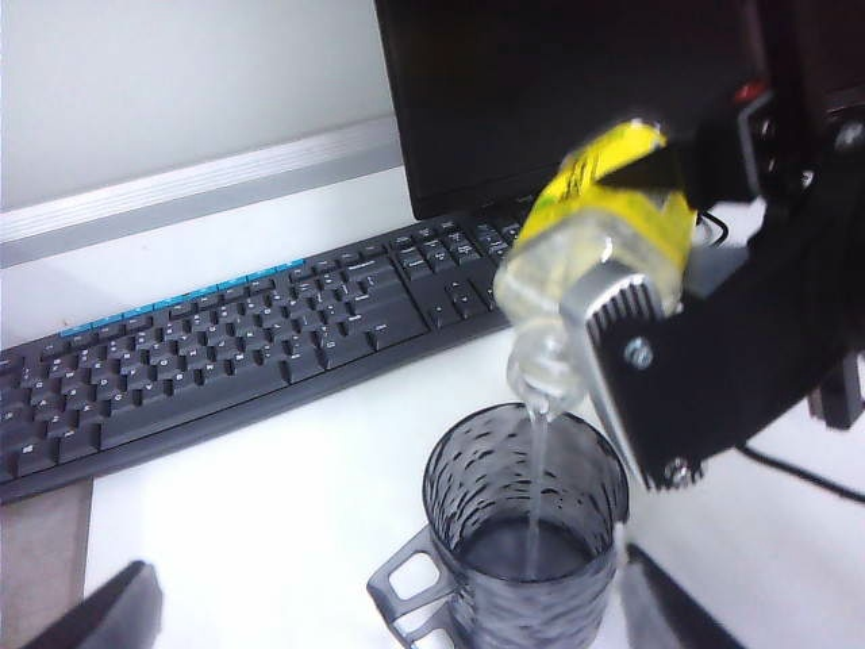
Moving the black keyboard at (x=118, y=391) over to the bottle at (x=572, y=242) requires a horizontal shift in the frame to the right.
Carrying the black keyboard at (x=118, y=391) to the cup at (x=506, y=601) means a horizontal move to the right in the frame.
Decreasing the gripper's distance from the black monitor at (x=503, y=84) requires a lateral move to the right.
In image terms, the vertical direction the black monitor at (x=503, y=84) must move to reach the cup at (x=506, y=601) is down.
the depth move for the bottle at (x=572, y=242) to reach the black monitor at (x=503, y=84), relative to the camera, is farther
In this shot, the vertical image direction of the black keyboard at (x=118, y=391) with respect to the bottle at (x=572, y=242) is down.
